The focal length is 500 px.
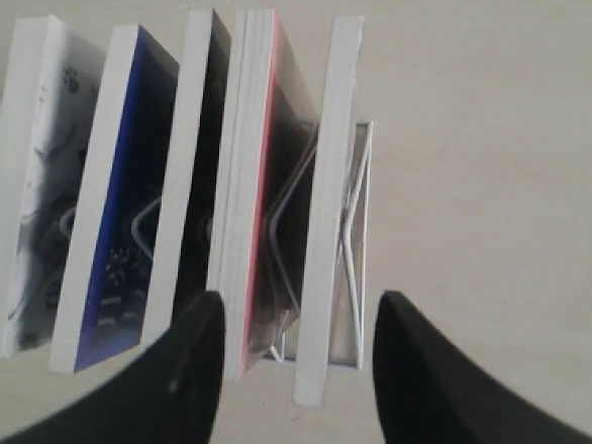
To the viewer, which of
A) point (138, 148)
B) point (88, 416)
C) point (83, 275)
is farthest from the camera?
point (138, 148)

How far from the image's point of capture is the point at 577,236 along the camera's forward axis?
0.357 m

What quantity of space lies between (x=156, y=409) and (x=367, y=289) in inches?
12.77

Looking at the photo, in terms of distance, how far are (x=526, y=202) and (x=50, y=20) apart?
0.324 m

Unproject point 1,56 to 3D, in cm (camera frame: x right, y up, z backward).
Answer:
(-27.7, 15.7, -47.1)

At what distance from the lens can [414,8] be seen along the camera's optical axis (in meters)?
0.394

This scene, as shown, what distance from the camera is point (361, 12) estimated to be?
0.403 m

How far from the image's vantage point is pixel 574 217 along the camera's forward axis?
35.8 cm

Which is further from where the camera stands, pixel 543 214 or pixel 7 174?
pixel 543 214

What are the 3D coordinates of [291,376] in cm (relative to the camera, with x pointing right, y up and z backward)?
(-0.3, -12.0, -39.6)

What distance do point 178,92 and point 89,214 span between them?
6.3cm

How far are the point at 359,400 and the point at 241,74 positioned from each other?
0.277 m

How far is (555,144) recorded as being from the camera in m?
0.364

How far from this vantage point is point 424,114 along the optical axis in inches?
15.20

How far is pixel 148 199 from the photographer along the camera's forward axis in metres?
0.243

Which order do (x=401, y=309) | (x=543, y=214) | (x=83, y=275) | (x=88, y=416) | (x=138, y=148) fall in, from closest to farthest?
(x=88, y=416) < (x=401, y=309) < (x=83, y=275) < (x=138, y=148) < (x=543, y=214)

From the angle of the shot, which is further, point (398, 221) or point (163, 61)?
point (398, 221)

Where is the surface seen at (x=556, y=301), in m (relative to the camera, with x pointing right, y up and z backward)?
(0.185, -0.056, -0.358)

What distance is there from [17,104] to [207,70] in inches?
3.34

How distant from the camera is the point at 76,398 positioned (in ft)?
1.417

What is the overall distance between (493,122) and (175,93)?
0.793ft

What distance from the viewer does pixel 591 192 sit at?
1.171 feet

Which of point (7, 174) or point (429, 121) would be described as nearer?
point (7, 174)
